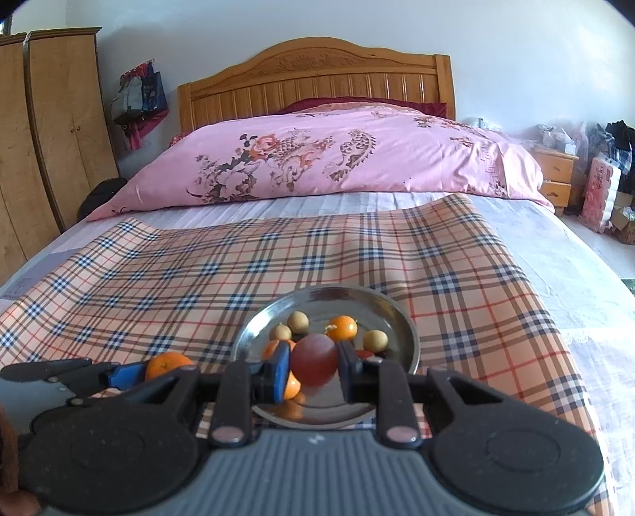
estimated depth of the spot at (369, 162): 81.9cm
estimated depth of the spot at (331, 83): 164.5cm
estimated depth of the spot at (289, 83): 167.3cm
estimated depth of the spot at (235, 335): 38.4cm
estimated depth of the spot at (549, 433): 4.5cm
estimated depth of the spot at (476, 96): 153.4cm
